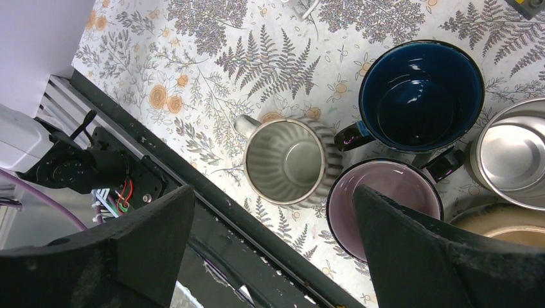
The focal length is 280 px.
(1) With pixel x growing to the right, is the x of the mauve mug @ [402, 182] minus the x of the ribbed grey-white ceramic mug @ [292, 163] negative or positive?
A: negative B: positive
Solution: B
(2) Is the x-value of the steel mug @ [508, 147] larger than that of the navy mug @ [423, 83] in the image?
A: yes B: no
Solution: A
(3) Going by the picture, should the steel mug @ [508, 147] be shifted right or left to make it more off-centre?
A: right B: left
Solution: A
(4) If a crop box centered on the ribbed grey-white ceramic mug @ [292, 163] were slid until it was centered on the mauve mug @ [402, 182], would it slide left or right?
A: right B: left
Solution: A
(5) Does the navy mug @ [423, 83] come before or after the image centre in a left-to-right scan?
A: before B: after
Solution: B
